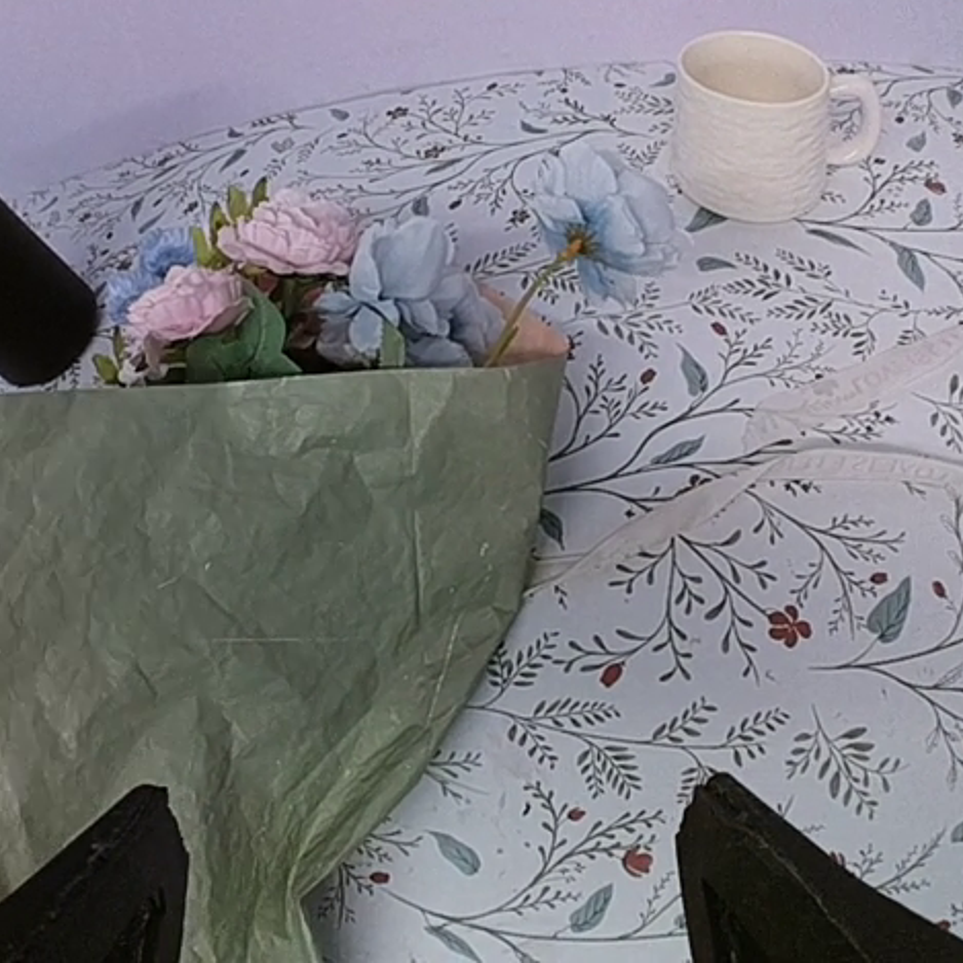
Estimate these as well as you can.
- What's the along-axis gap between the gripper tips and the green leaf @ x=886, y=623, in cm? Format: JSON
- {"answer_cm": 13.5}
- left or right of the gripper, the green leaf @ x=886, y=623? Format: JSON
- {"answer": "right"}
